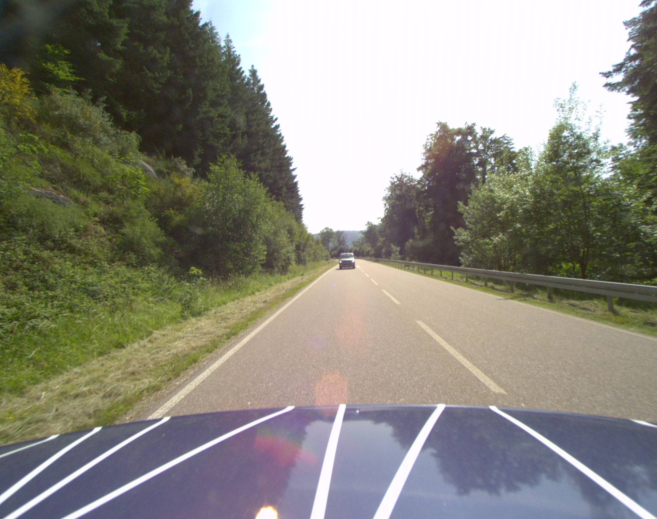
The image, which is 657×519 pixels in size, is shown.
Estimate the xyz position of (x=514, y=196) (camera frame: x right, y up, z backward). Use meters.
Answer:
(8.40, 2.82, -12.73)

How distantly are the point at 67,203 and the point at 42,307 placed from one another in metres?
5.49

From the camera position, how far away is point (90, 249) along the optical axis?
31.3 ft

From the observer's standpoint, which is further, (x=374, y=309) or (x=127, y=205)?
(x=127, y=205)

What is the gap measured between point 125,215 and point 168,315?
6453 millimetres

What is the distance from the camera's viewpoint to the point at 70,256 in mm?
9048

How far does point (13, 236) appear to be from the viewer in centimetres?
816

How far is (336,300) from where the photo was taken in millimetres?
11057

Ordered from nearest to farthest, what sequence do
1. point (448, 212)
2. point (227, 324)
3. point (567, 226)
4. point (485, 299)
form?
point (227, 324), point (485, 299), point (567, 226), point (448, 212)

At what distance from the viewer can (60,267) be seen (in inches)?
320

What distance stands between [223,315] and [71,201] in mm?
7208

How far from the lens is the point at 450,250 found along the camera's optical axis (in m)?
36.9

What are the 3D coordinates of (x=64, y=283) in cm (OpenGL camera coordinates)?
(-642, -60, -753)

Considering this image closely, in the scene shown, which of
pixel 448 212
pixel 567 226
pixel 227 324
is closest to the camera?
pixel 227 324

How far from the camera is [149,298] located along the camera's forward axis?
9218 millimetres

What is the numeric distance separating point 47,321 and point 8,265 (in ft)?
7.02

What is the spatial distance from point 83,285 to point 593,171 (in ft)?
65.5

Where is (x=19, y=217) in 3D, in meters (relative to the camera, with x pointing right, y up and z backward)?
(-7.98, 1.09, -8.05)

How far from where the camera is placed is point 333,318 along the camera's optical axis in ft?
26.0

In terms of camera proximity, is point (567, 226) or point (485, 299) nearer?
point (485, 299)

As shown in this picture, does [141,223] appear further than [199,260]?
No

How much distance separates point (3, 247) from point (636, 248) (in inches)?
766

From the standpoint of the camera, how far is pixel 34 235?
7877mm
